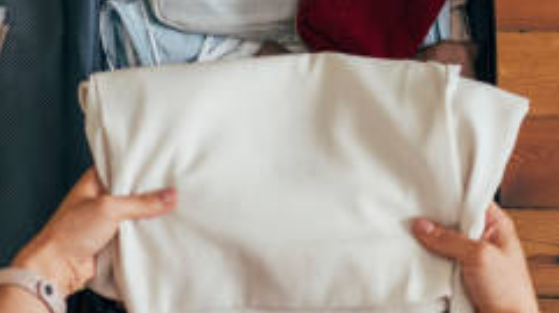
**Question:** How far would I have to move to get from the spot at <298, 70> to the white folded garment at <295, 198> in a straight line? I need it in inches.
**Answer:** 3.6 inches or so.

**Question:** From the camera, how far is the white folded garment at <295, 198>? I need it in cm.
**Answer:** 73.4 centimeters, roughly.

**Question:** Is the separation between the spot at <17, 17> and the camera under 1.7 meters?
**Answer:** Yep.

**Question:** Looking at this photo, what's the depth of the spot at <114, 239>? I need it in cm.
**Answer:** It's roughly 73.4 centimeters from the lens.

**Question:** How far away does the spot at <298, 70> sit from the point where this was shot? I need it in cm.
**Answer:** Roughly 75.0 centimeters from the viewpoint.

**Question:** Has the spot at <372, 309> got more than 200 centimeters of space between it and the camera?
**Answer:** Nope.

